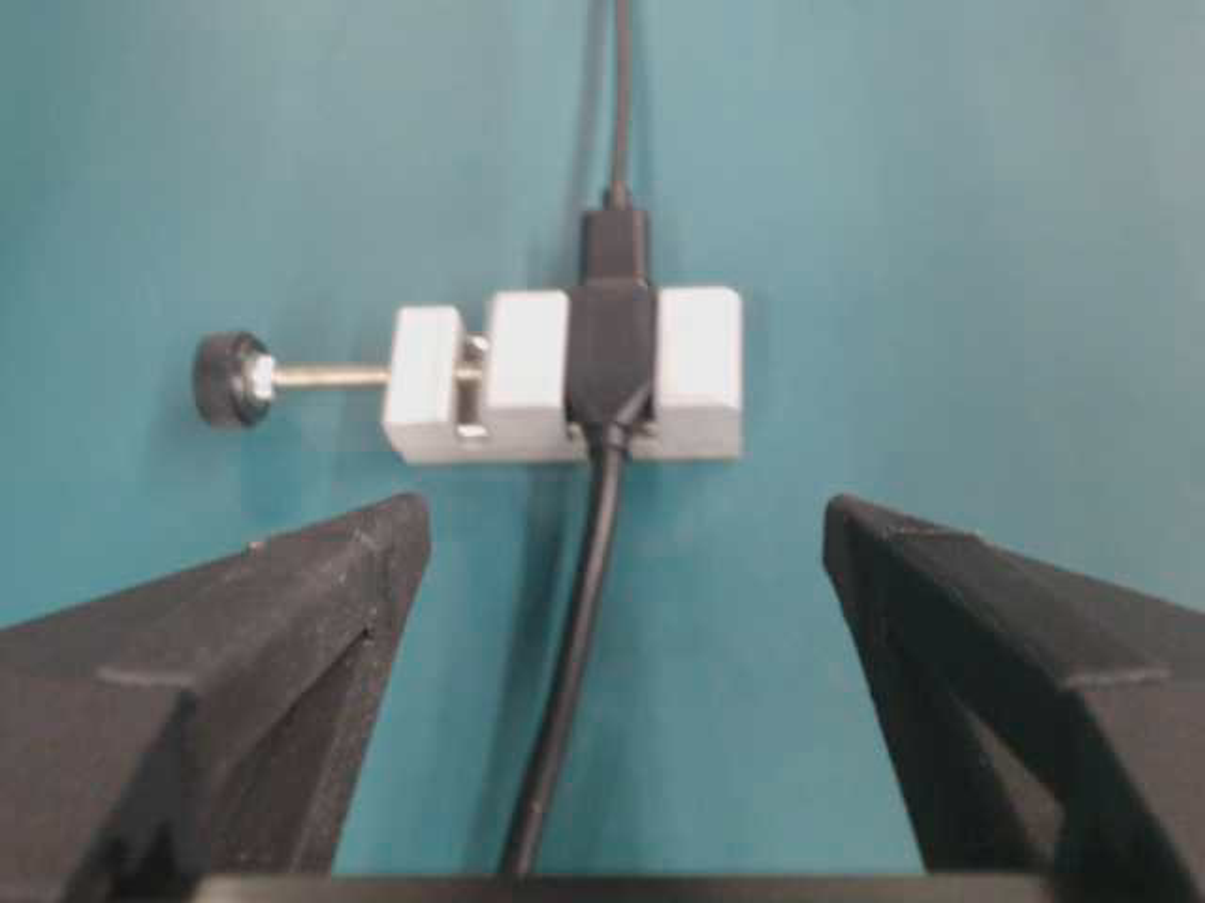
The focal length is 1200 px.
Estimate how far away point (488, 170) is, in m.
0.274
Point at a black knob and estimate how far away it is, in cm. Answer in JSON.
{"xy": [228, 405], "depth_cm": 22.7}
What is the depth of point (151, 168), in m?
0.286
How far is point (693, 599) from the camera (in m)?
0.223
